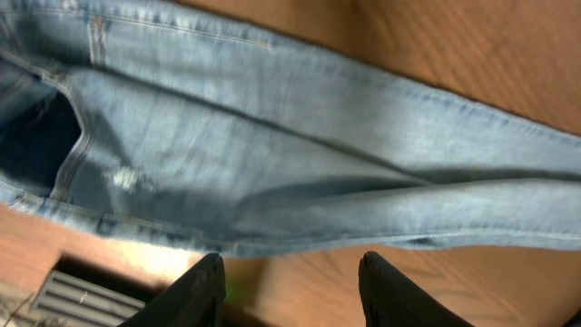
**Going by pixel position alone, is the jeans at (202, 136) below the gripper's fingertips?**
no

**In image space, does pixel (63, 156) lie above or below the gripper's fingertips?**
above

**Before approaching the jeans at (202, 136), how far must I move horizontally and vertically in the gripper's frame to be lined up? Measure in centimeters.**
left 8.9cm; down 3.3cm

